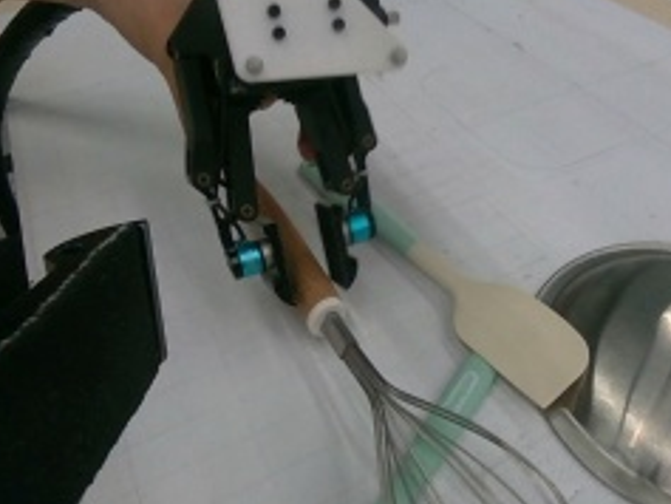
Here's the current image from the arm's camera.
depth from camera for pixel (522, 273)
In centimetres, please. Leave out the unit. 30.7
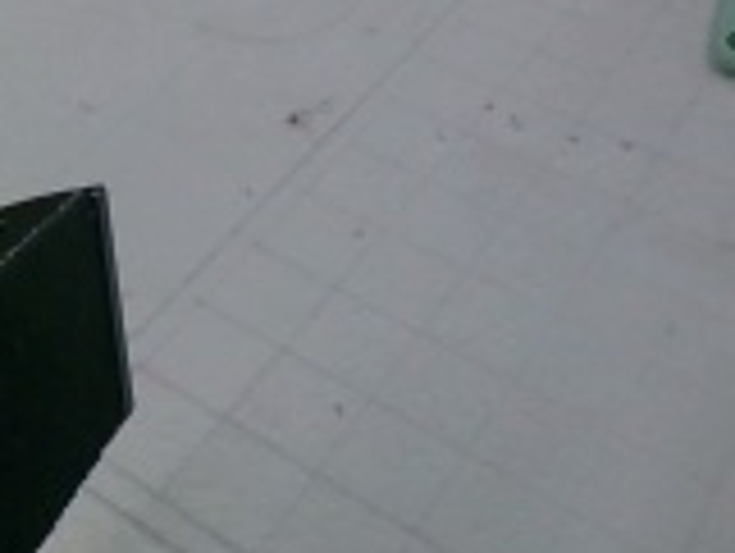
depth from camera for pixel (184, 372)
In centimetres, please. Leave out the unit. 22.3
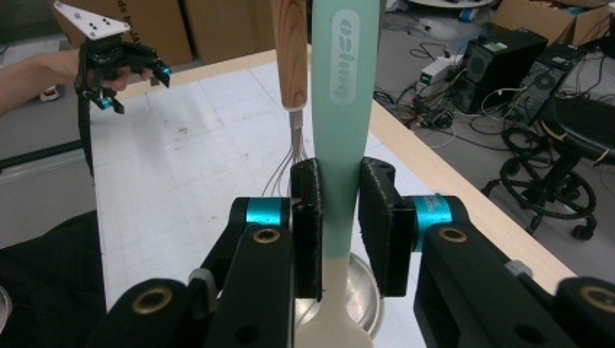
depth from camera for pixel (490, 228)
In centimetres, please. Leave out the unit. 50.1
